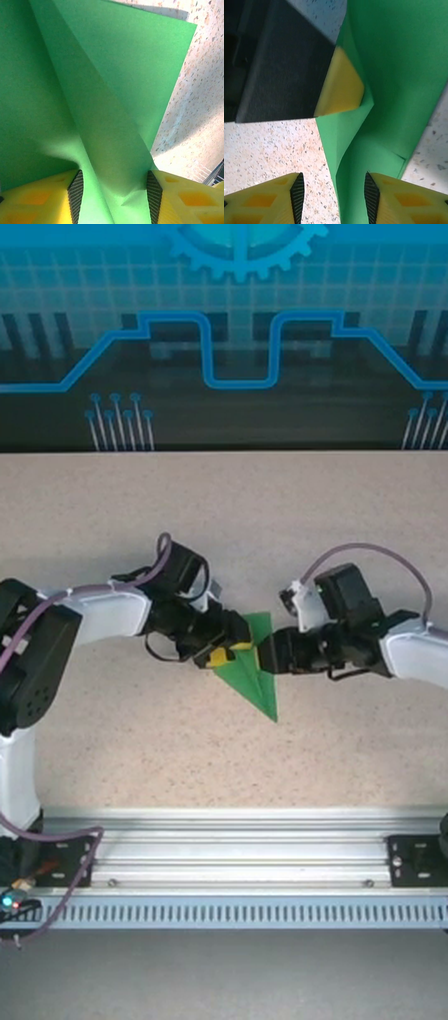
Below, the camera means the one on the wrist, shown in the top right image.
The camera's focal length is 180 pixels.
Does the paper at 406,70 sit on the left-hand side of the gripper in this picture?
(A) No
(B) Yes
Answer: (A)
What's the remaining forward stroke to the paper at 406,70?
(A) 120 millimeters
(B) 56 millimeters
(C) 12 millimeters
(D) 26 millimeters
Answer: (B)
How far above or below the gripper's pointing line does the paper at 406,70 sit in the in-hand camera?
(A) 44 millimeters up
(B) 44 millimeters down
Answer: (A)
